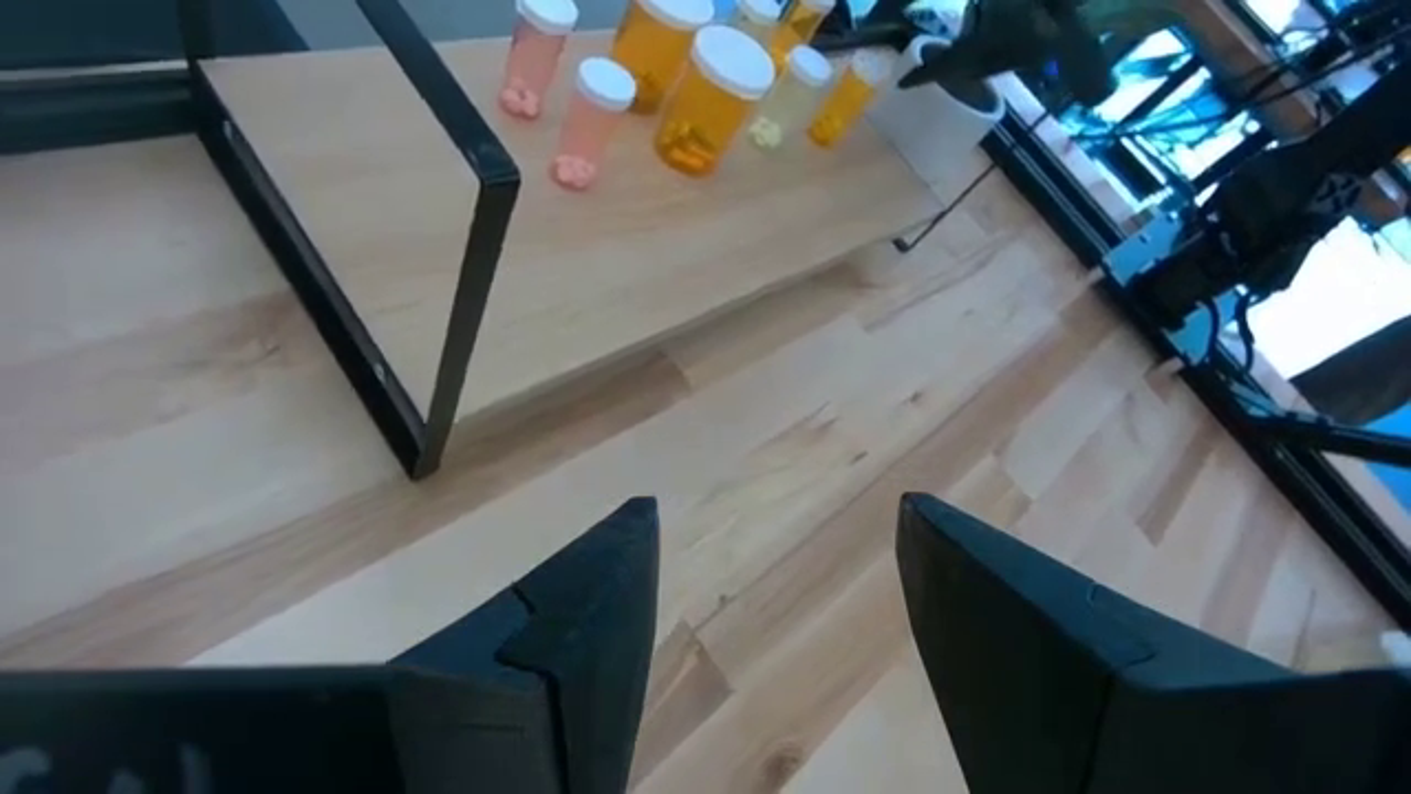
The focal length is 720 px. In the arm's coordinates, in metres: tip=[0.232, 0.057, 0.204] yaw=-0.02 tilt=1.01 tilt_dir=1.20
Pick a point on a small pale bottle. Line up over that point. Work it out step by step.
Small pale bottle: at (605, 84)
Spot straight below the gripper: (472, 727)
Gap right in the image ≈ -0.009 m (as if seen from straight overhead; perspective puts the point's pixel right of the landing spot)
Gap up in the image ≈ 0.251 m
Image right, in the arm's axes = (cos(yaw), sin(yaw)) = (cos(-0.02), sin(-0.02)) = (1.000, -0.020)
Image up, in the arm's axes = (-sin(yaw), cos(yaw)) = (0.020, 1.000)
Move = gap right × image right + gap up × image up = -0.009 × (1.000, -0.020) + 0.251 × (0.020, 1.000) = (-0.004, 0.251) m
Goal = tip + move = (0.232, 0.057) + (-0.004, 0.251) = (0.228, 0.308) m
Distance to move = √((-0.004)² + 0.251²) = 0.251 m
Lined up before the move (within 0.02 m)? 0.251 ≥ 0.02, so no
